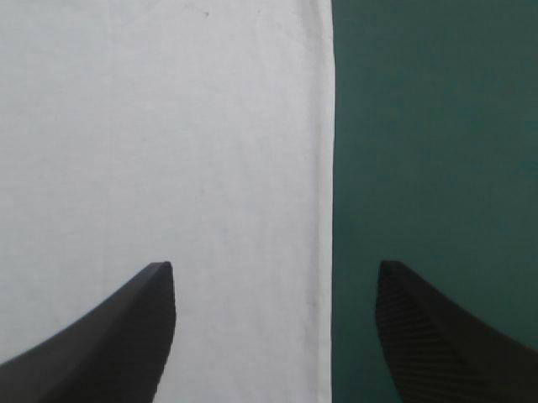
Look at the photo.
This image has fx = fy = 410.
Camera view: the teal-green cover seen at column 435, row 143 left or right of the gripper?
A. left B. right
B
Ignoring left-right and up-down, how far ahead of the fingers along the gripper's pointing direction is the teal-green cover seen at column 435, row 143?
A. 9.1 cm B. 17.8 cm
B
